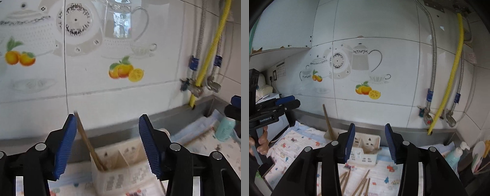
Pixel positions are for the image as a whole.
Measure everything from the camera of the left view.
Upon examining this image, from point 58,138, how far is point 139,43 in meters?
0.310

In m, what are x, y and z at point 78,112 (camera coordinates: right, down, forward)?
(-0.101, 0.038, 0.357)

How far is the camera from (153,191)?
344mm

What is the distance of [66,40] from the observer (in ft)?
0.872

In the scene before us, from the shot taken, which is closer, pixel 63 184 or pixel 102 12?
pixel 102 12

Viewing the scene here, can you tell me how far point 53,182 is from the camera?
32.9 cm

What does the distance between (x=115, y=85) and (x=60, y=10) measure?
0.215m

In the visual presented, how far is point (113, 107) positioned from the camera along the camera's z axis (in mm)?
396

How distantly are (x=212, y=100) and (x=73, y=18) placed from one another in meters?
0.673

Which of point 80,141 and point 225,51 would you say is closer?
point 80,141

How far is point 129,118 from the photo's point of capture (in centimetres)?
44.4

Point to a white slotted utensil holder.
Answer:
[113, 175]

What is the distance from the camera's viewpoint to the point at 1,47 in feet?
0.681

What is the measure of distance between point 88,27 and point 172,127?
1.455 feet

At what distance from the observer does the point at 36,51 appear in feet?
0.811

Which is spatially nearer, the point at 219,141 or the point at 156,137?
the point at 156,137

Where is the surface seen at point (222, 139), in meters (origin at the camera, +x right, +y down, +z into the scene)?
(0.434, 0.186, 0.509)

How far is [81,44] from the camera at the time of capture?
0.284 metres
